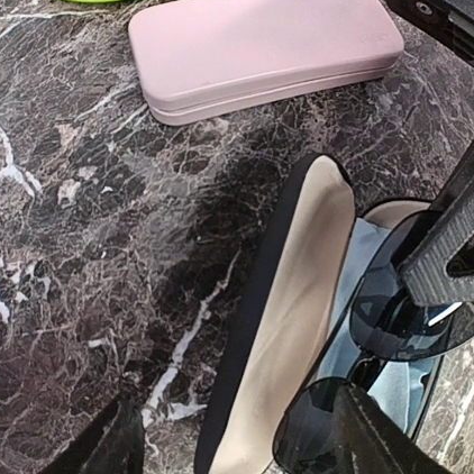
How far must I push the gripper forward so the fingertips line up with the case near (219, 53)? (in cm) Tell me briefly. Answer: Estimated 15.0 cm.
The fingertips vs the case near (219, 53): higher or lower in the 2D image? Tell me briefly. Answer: The fingertips are lower in the 2D image.
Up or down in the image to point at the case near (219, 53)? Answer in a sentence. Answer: Head up to aim at the case near (219, 53).
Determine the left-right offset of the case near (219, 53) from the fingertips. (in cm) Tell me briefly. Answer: About 0.9 cm left, I think.
